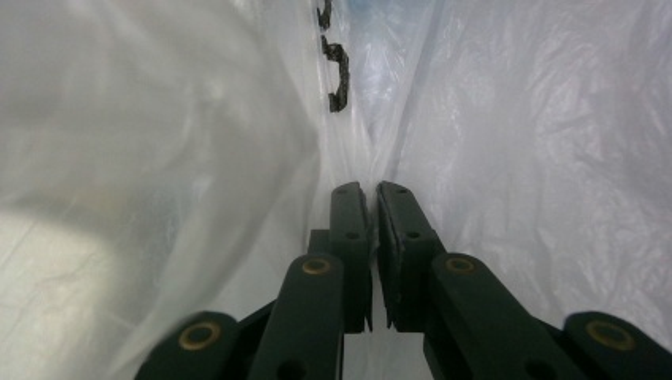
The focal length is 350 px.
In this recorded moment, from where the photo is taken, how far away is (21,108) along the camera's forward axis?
5.65 inches

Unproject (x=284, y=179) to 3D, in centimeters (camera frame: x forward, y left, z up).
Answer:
(13.0, 2.0, 0.4)

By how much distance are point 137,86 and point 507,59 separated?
14.7 centimetres

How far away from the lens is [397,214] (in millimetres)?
88

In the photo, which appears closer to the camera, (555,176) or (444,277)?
(444,277)

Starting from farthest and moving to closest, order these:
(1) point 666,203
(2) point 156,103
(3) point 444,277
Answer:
(2) point 156,103, (1) point 666,203, (3) point 444,277

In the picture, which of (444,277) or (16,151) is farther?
(16,151)

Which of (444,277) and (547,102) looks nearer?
(444,277)

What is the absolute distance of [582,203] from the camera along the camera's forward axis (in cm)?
11.7

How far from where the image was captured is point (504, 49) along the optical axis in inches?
5.18

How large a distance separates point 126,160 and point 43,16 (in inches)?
3.45

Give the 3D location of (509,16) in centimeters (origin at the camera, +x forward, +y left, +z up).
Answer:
(13.3, -6.8, 6.8)

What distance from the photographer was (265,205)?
128mm

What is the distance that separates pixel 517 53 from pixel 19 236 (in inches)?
7.97

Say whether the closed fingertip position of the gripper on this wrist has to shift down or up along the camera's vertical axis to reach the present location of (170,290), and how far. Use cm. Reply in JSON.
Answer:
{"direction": "down", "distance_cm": 3.0}

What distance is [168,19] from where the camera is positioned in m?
0.14

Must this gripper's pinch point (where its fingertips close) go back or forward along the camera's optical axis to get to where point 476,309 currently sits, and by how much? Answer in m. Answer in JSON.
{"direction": "back", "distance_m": 0.055}

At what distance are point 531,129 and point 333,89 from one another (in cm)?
7.4

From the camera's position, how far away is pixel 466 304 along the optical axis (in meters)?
0.06

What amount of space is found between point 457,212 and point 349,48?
0.07m

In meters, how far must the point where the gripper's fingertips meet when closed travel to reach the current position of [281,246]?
0.03

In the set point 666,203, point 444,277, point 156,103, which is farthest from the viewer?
point 156,103

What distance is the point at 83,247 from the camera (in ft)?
0.44

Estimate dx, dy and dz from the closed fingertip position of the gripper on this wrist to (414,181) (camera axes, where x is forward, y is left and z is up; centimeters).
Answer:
(1.0, -1.8, 1.1)

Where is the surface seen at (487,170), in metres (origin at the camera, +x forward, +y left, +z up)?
(0.122, -0.053, 0.007)

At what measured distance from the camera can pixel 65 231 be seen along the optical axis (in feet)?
0.44
